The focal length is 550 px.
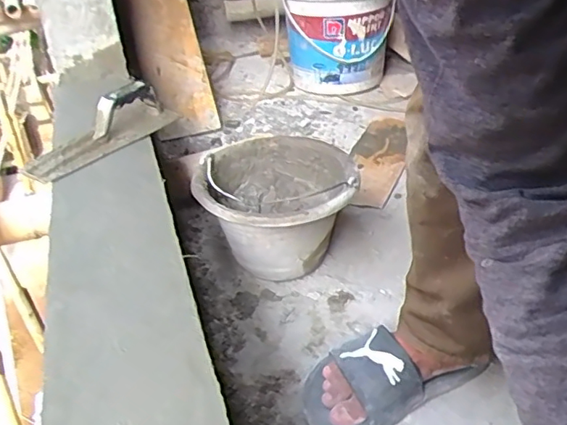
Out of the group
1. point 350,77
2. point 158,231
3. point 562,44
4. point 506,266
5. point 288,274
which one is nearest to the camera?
point 562,44

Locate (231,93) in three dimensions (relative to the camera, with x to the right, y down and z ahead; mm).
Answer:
(-147, -338, 1557)

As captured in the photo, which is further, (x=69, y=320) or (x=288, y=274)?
(x=288, y=274)

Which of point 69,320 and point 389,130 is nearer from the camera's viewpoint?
point 69,320

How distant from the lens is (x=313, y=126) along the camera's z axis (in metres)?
1.394

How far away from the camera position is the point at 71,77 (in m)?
0.984

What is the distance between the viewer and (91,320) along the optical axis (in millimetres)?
519

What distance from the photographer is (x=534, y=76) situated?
23.3cm

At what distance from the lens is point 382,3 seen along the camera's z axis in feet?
4.651

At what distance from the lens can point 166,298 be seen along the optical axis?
0.544 m

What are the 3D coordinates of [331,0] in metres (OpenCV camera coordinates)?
(0.119, -0.525, 1.361)

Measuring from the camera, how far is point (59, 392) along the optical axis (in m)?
0.445

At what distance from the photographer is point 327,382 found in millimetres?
698

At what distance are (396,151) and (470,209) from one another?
0.981 meters

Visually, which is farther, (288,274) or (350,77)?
(350,77)

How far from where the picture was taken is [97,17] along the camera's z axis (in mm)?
976

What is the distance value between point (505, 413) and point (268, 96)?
3.496 ft

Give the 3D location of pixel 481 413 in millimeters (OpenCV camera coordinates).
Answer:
(252, 256, 699)

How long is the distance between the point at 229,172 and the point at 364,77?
0.717 metres

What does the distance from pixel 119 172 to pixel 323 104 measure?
33.45 inches

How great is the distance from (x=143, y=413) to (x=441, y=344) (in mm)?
358

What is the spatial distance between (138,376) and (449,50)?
35.9 cm

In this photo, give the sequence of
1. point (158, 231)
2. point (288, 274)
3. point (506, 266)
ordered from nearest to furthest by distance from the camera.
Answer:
point (506, 266)
point (158, 231)
point (288, 274)
